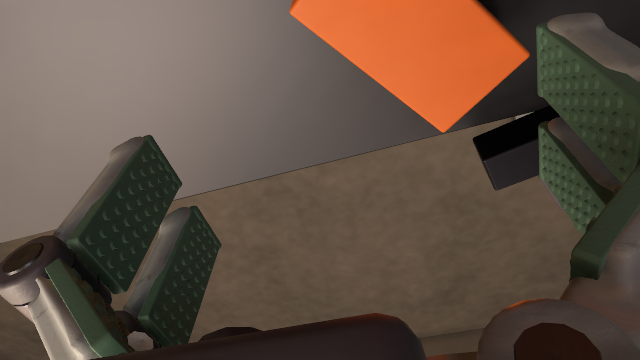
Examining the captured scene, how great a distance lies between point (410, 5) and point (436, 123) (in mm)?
68

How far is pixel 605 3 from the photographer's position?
0.818 feet

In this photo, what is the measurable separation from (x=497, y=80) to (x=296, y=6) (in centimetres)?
11.1

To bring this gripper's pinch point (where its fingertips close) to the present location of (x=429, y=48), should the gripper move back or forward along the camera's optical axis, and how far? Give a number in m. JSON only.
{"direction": "forward", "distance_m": 0.082}

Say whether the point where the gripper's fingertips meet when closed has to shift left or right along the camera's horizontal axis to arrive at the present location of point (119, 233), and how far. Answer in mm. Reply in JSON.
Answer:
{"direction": "left", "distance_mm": 61}

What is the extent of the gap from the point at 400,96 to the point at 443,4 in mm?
50

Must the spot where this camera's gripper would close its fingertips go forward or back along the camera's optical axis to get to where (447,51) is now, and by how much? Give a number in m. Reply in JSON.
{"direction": "forward", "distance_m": 0.083}

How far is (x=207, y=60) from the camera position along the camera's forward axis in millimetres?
277

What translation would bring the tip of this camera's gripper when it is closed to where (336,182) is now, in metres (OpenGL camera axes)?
(0.042, -0.016, -1.206)

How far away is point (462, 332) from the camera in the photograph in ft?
5.880

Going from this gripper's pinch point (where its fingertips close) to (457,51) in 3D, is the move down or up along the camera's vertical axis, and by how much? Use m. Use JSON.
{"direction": "up", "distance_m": 0.057}

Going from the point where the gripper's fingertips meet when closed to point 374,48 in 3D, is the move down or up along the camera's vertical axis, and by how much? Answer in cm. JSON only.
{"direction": "up", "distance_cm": 5.9}

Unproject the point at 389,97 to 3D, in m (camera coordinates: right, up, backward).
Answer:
(0.047, 0.055, -0.289)

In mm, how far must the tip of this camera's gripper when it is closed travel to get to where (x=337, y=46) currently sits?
102

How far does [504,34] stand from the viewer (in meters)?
0.212

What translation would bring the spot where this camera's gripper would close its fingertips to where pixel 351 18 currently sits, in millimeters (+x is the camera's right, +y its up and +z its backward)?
(6, 71, -74)

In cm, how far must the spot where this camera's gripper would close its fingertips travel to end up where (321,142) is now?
17.8

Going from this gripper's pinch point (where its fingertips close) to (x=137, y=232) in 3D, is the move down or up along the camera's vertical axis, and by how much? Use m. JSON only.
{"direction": "down", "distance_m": 0.022}

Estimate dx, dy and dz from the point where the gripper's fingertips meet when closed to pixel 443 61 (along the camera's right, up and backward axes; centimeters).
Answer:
(5.4, 5.3, -8.6)

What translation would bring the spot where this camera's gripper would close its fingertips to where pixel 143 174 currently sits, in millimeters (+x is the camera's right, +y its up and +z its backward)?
(-60, -6, 11)
